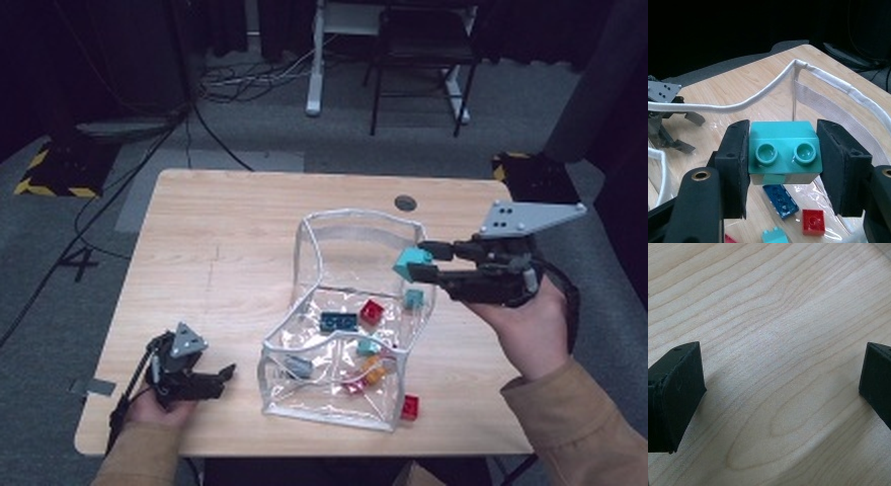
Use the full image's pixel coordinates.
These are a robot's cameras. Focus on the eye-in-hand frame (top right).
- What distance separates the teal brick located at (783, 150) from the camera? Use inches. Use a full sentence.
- Along the camera's viewing axis, the teal brick located at (783, 150) is 3.7 in out.
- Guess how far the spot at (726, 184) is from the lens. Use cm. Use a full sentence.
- Along the camera's viewing axis, the spot at (726, 184) is 7.3 cm out.
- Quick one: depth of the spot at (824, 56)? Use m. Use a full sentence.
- The distance from the camera to the spot at (824, 56) is 0.675 m.
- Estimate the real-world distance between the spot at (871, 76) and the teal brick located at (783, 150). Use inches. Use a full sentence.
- The direct distance between the spot at (871, 76) and the teal brick located at (783, 150) works out to 70.5 in.
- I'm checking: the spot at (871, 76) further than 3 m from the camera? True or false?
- False
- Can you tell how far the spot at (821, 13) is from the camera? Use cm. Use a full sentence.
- The distance from the camera to the spot at (821, 13) is 157.4 cm.
